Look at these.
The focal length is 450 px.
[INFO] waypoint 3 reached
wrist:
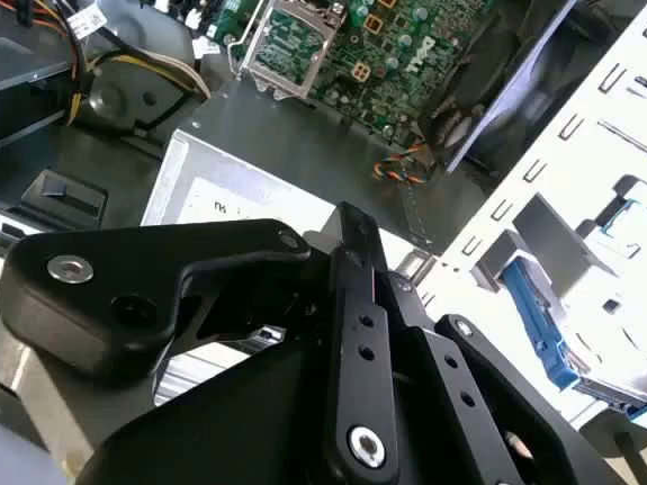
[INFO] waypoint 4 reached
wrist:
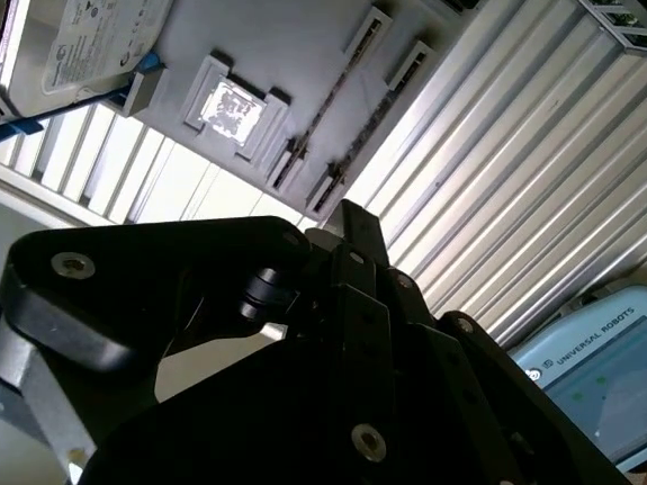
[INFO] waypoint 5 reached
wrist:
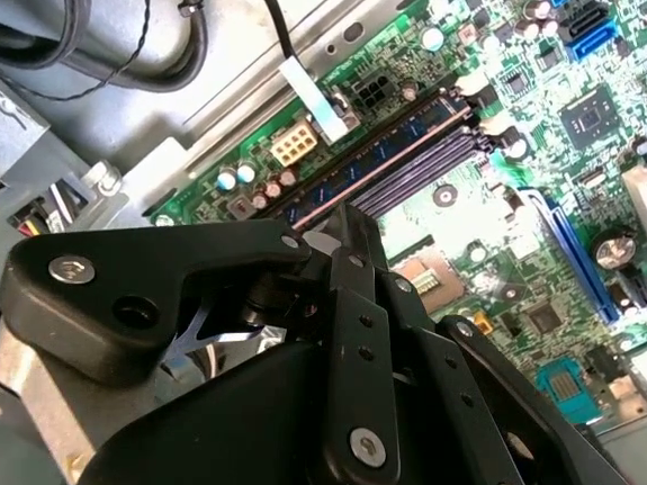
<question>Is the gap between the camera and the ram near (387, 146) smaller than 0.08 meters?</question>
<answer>No</answer>
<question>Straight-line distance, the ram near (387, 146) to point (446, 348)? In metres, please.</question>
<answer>~0.104 meters</answer>
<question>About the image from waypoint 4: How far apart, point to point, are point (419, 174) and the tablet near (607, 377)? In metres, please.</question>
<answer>~0.267 meters</answer>
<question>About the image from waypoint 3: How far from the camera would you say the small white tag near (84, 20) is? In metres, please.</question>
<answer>~0.288 meters</answer>
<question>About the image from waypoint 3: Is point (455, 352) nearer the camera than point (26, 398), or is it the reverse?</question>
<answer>Point (26, 398)</answer>
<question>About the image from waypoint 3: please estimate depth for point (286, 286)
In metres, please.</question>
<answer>~0.111 meters</answer>
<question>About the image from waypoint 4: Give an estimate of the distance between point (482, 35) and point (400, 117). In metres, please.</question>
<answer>~0.078 meters</answer>
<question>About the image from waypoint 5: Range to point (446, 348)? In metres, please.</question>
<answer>~0.095 meters</answer>
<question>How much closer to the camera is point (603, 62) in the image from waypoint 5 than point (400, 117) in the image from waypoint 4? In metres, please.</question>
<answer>0.147 meters</answer>
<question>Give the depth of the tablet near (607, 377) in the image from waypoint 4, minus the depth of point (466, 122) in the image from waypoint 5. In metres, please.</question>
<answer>0.216 meters</answer>
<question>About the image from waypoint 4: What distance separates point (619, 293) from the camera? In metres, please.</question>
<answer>~0.367 meters</answer>
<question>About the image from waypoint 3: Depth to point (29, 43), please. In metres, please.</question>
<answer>~0.280 meters</answer>
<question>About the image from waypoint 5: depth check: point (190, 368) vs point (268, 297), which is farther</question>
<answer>Point (190, 368)</answer>
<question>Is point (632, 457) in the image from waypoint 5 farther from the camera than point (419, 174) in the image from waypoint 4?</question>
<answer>No</answer>
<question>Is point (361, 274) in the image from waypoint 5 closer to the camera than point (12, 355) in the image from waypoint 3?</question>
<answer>No</answer>
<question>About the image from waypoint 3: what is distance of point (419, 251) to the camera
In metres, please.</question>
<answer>~0.230 meters</answer>
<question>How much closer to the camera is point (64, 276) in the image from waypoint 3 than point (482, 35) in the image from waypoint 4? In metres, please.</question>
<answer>0.233 meters</answer>
